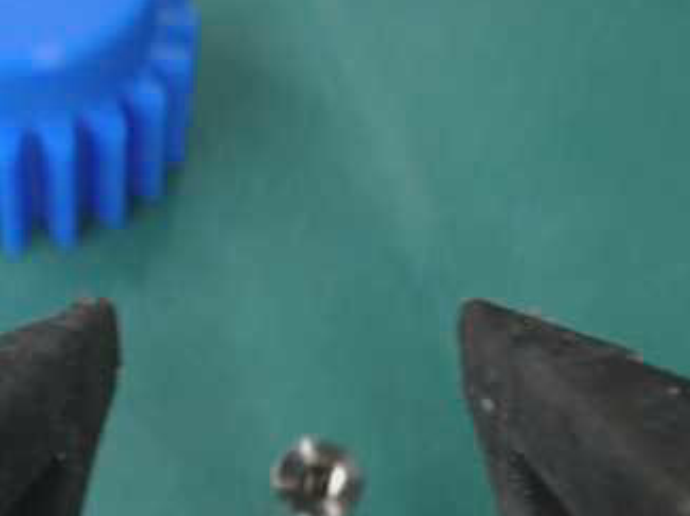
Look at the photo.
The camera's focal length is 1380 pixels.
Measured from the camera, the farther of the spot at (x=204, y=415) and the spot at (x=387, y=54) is the spot at (x=387, y=54).
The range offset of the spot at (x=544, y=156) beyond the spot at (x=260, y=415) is 4.3 centimetres.
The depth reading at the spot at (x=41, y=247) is 24.5 centimetres.
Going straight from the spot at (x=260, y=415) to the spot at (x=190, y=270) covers 3.2 centimetres.
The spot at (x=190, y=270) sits 24.7 centimetres from the camera.
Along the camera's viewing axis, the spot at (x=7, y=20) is 21.8 centimetres out.
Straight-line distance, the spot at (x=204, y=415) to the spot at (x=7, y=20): 7.2 centimetres.
